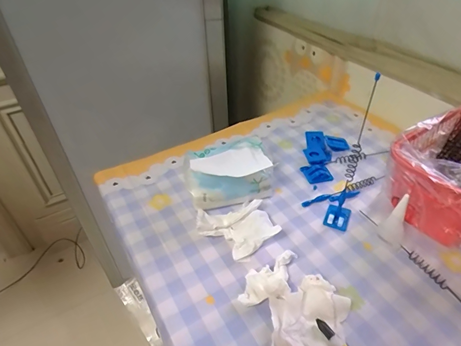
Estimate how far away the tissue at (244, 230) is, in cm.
48.1
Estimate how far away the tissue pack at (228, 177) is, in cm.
53.5
